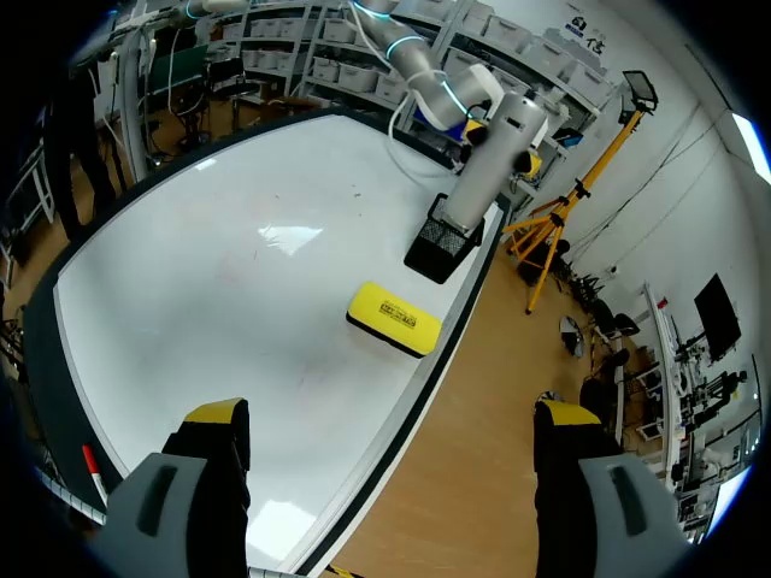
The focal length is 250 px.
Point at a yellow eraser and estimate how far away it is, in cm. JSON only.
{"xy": [378, 312], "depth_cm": 29.1}
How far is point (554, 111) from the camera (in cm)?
107.7
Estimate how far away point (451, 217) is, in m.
0.299
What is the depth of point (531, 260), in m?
1.751
